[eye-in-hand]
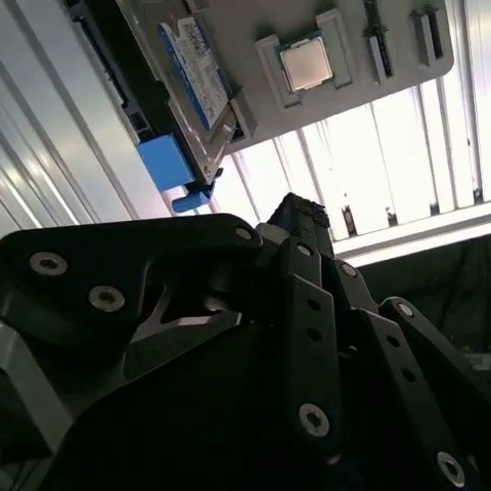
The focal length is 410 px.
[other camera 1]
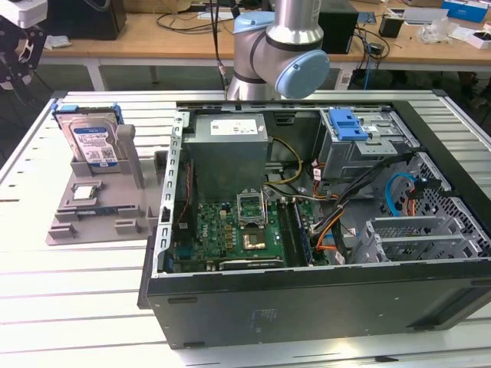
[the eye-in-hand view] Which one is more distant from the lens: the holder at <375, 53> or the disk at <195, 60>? the holder
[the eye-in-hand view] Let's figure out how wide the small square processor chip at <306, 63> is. 3.2 cm
